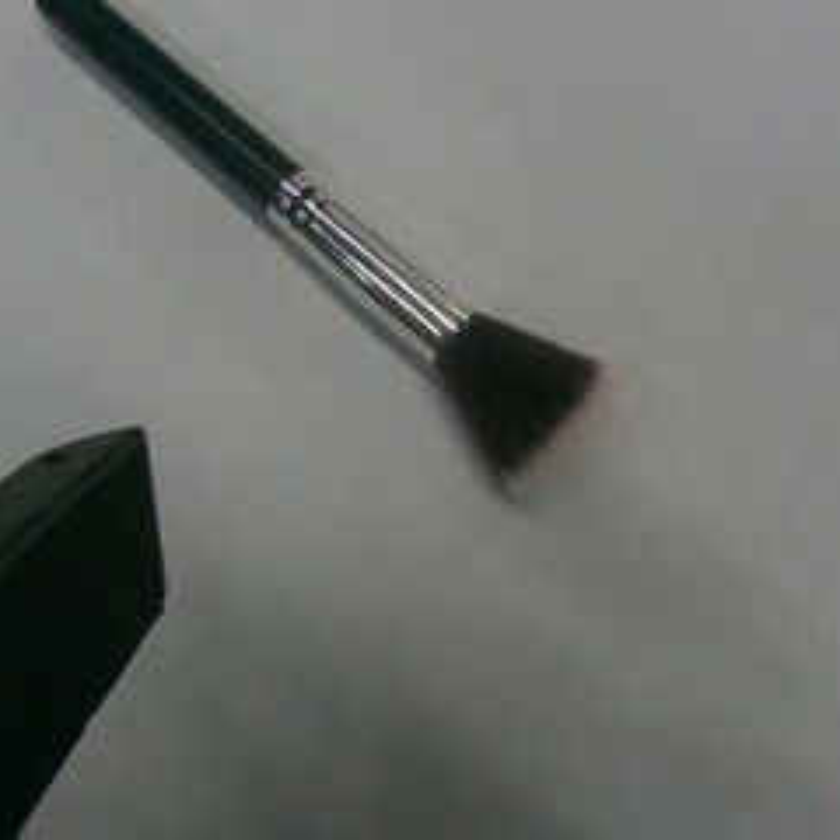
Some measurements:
Tell me the width of the metal ferrule at (372, 271) in the real world. Give it in cm. Tell me briefly. Answer: To fit around the metal ferrule at (372, 271), the fingers should spread 1.1cm.
